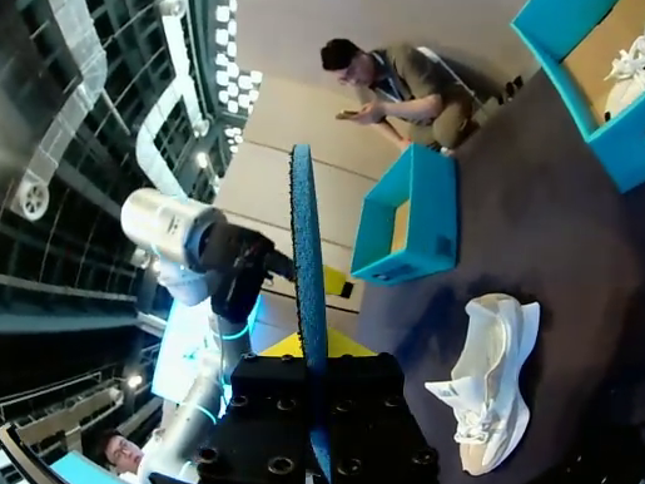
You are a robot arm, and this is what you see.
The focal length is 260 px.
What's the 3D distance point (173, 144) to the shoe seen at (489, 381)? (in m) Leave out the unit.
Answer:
6.87
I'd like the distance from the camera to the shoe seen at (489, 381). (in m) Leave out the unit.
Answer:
0.24
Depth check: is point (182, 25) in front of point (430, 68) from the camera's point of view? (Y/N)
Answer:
N
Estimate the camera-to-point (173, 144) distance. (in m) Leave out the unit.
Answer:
5.37
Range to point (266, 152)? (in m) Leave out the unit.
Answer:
2.54
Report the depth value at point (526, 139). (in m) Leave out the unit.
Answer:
0.38
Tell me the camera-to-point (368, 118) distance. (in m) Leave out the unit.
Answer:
1.10
